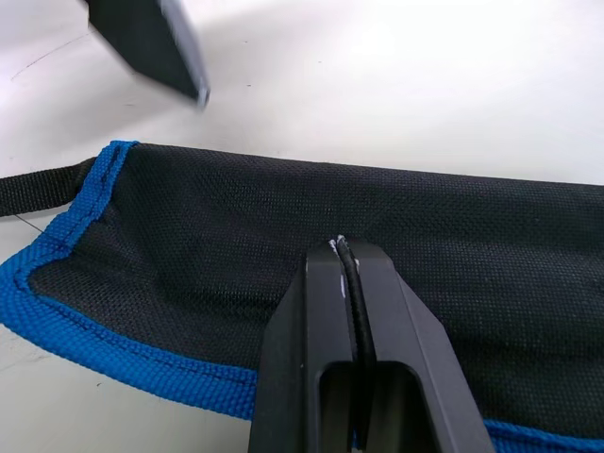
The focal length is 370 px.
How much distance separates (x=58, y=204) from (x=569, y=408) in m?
0.151

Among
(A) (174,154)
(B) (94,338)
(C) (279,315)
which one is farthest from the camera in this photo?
(A) (174,154)

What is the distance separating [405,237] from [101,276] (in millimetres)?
84

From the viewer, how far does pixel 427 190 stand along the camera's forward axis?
0.367 feet

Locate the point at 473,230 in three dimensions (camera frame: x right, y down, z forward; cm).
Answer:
(4.9, 0.2, 10.5)

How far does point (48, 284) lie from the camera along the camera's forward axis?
9.7cm

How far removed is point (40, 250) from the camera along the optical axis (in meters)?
0.106

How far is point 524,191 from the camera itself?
0.112 meters

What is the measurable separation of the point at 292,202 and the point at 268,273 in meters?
0.024

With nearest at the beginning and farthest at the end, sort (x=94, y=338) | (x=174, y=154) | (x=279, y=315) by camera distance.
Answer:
(x=279, y=315)
(x=94, y=338)
(x=174, y=154)

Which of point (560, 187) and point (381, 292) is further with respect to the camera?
point (560, 187)

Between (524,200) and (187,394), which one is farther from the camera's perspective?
(524,200)

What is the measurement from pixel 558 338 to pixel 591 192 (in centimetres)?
5.2

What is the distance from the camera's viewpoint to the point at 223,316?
9.1cm

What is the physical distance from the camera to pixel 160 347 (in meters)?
0.086

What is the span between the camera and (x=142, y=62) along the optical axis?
4.25 inches

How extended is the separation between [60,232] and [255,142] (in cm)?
6.9

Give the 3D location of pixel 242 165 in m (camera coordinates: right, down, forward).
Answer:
(-0.019, -0.019, 0.118)

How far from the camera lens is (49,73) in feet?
0.564

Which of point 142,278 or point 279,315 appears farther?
point 142,278

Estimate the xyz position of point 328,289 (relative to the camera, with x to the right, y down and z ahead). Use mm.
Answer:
(5, 12, 68)

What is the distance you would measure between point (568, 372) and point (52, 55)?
0.778ft

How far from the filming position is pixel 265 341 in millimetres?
63
